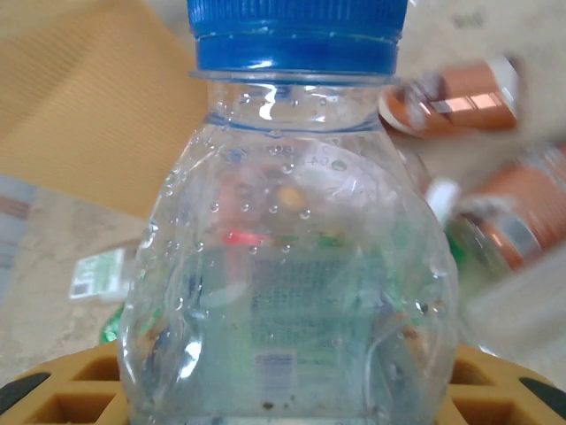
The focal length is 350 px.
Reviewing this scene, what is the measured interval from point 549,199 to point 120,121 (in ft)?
1.165

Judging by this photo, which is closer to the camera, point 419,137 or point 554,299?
point 554,299

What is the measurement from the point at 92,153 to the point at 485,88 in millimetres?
356

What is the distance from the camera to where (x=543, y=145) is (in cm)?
23.1

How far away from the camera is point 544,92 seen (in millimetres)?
289

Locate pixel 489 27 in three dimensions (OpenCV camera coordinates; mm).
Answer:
(202, -177, 335)

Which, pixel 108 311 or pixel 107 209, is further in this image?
pixel 107 209

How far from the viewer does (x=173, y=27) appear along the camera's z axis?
0.656m

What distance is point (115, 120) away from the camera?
1.101 feet

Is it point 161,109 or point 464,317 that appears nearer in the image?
point 464,317

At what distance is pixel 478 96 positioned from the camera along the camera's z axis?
25.4 cm

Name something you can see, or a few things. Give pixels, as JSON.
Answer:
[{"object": "clear blue-capped bottle", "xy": [292, 266]}]

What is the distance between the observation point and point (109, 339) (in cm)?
35.5

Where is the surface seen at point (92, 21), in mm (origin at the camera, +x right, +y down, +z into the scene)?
(-154, -154, 281)

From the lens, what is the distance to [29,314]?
0.556 metres

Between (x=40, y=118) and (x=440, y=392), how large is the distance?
1.174ft

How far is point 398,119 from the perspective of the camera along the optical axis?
0.301 meters

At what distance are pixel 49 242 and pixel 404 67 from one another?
2.042 ft
